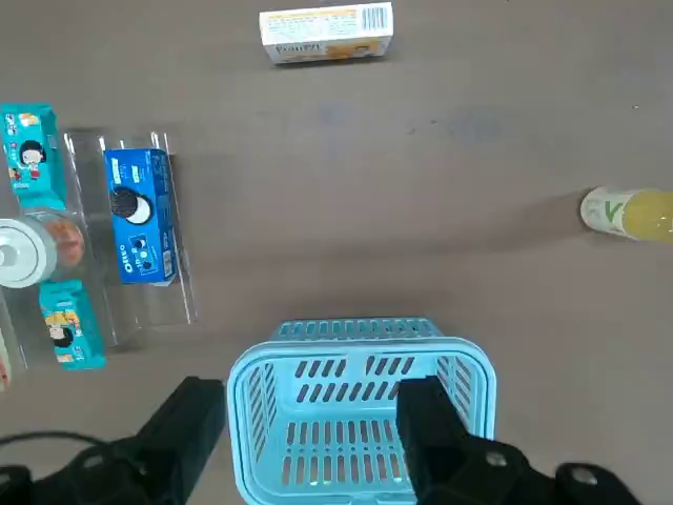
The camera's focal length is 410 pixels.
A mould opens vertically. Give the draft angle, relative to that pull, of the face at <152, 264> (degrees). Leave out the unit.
88

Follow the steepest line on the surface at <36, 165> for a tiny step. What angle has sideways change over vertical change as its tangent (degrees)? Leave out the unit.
86

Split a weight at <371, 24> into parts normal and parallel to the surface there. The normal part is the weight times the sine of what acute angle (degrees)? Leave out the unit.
87

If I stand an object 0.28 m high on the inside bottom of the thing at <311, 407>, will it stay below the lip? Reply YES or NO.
NO

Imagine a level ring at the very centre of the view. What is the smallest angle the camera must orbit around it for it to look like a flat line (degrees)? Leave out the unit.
79

